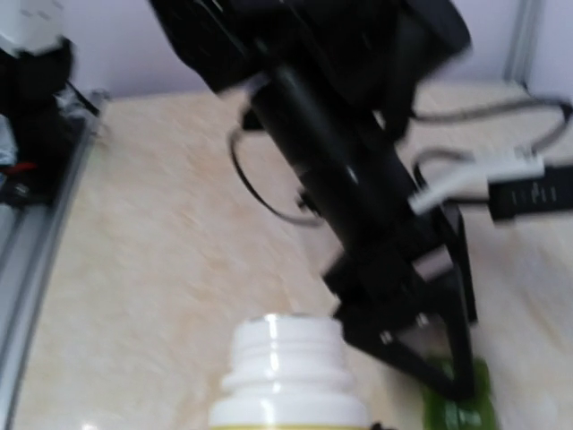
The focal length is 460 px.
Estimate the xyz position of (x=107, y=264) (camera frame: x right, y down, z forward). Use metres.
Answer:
(-0.143, 0.041, 0.362)

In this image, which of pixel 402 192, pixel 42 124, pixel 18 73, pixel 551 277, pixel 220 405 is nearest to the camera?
pixel 220 405

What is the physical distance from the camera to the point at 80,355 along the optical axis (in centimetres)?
28.7

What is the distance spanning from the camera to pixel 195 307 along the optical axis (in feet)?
1.075

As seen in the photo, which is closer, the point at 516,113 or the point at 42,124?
the point at 42,124

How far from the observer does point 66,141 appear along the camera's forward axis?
50.1 cm

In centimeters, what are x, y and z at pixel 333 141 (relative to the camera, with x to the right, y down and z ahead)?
(2.7, -3.9, 23.8)

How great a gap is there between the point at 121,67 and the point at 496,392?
660 millimetres

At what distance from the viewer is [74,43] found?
63.5 cm

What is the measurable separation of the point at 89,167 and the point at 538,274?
18.36 inches

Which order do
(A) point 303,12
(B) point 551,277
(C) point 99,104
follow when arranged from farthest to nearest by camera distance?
(C) point 99,104, (B) point 551,277, (A) point 303,12

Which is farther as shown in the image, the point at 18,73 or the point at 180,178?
the point at 180,178

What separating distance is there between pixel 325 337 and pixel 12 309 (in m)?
0.316

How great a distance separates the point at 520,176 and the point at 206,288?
23.2 centimetres

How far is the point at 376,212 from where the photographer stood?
0.239 metres

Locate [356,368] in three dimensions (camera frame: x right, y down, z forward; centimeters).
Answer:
(4.9, 10.0, 28.7)

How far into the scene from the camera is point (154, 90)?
0.706 metres

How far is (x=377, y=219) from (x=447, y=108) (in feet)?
1.597

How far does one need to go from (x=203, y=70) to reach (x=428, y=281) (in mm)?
163

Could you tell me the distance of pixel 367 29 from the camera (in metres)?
0.202

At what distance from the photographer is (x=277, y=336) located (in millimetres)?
87

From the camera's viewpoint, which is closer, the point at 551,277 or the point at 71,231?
the point at 551,277

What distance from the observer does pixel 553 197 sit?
0.720ft
